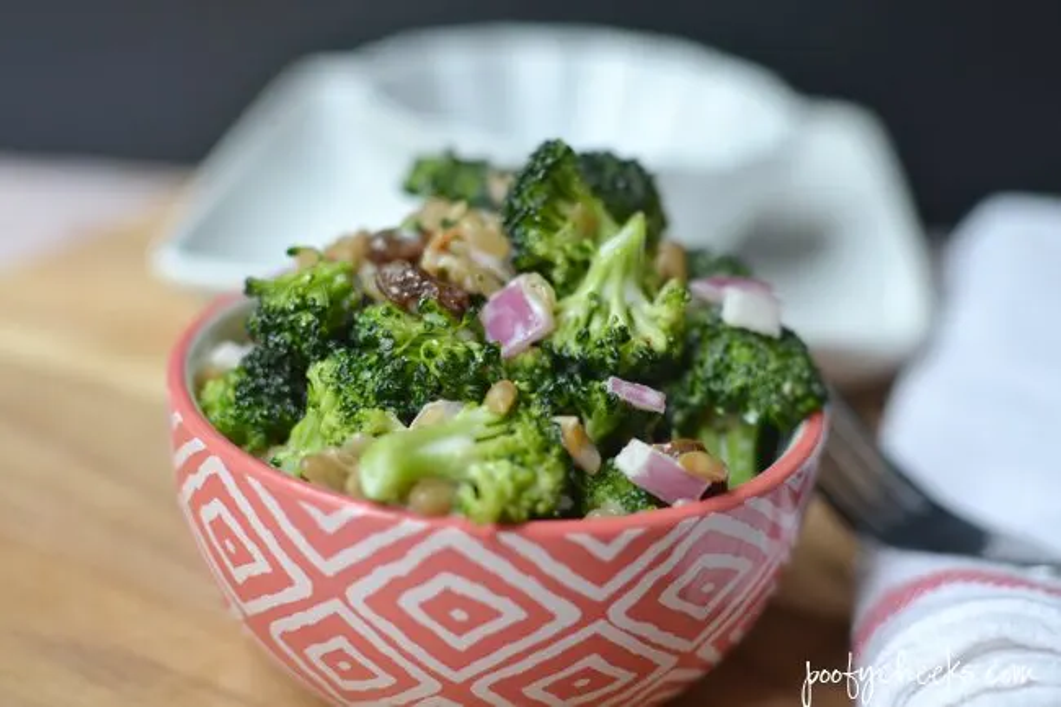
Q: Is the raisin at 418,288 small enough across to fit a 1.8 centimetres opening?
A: yes
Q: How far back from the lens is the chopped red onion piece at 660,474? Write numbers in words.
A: thirty-five centimetres
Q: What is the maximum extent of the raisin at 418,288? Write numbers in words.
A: two centimetres
